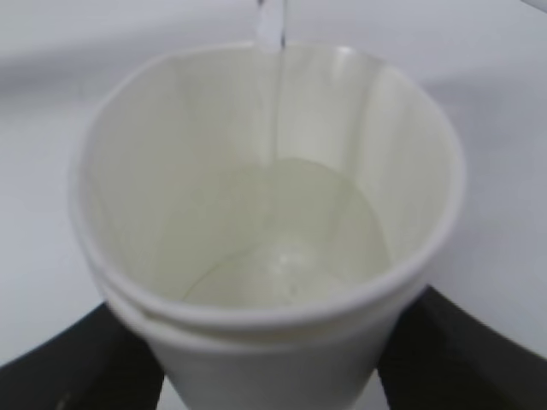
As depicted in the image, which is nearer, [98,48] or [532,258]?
[532,258]

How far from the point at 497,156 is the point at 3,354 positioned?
308 mm

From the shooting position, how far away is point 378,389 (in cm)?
18.2

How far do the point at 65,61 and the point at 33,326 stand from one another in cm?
27.8

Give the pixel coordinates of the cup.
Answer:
[266, 248]

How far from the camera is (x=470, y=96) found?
0.337m

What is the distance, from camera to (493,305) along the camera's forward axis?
21.0 cm

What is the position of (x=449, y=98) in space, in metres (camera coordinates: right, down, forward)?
(0.139, -0.072, 0.335)

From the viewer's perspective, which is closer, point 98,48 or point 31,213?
point 31,213

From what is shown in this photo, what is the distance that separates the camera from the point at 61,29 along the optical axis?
0.447m

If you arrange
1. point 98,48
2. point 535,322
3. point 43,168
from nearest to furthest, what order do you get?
1. point 535,322
2. point 43,168
3. point 98,48

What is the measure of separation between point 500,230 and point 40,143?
31.3 cm

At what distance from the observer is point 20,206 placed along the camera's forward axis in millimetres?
264

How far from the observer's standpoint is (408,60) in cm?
38.3

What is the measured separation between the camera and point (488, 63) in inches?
14.60

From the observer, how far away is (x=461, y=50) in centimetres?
38.8

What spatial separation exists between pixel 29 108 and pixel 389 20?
0.344 m

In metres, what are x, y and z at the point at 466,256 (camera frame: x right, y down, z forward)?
(0.104, 0.037, 0.230)

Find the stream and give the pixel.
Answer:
[275,95]
